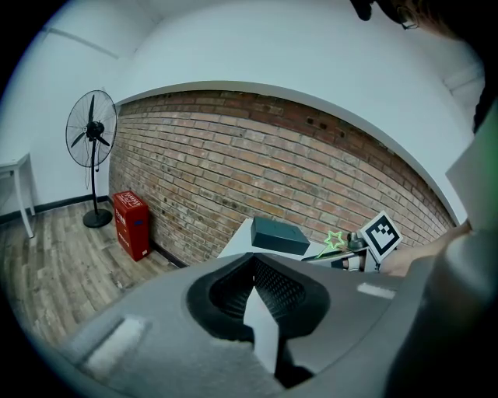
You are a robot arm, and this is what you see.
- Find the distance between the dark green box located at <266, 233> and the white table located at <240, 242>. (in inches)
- around 4.2 inches
